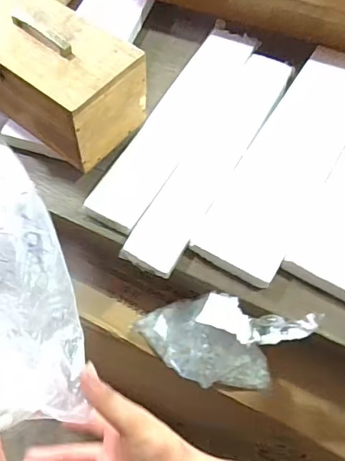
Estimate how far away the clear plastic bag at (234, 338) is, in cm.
79.4
